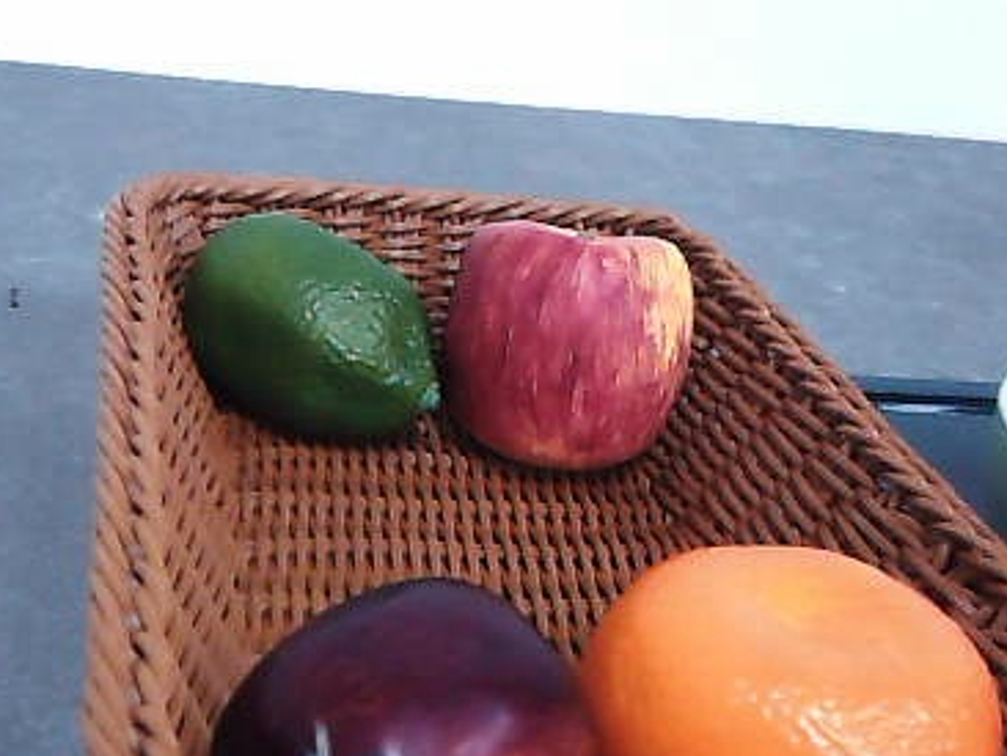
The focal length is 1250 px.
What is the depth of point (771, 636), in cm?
22.7
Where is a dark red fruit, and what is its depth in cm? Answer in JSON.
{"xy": [427, 707], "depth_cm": 20.2}
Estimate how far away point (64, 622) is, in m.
0.312
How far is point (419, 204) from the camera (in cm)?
40.6
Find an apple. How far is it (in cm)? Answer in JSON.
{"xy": [568, 345], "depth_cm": 33.5}
